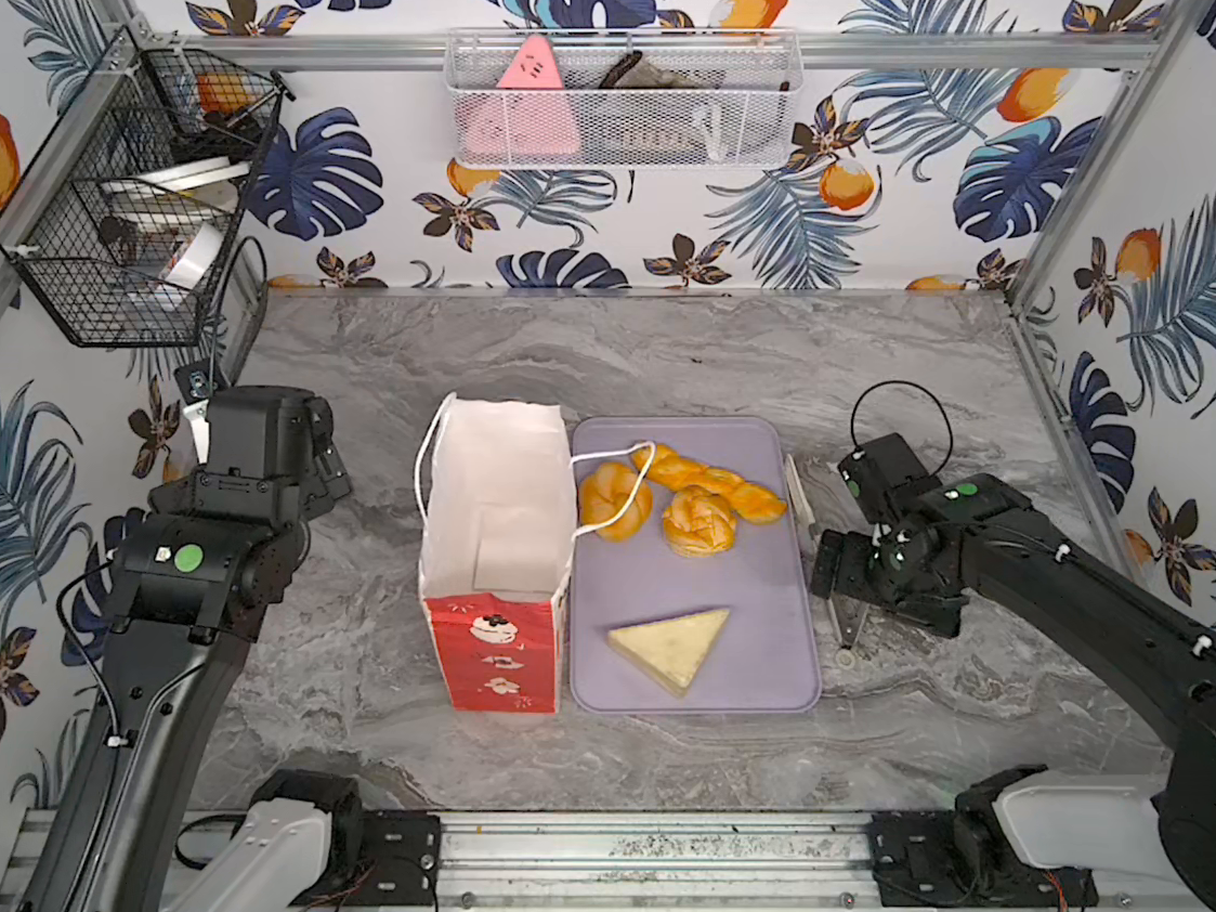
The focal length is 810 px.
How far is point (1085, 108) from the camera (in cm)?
102.3
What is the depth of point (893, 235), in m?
1.181
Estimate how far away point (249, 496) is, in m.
0.508
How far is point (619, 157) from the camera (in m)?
0.929
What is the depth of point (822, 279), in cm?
126.4
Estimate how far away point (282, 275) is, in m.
1.250
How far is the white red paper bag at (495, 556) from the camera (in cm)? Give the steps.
Endpoints: (495, 399), (495, 714)
True span ≈ 32.6 cm
Span in the image = 714 − 399 = 315 px
Depth = focal length × true span / span in the image = 810 × 32.6 / 315 = 83.8 cm
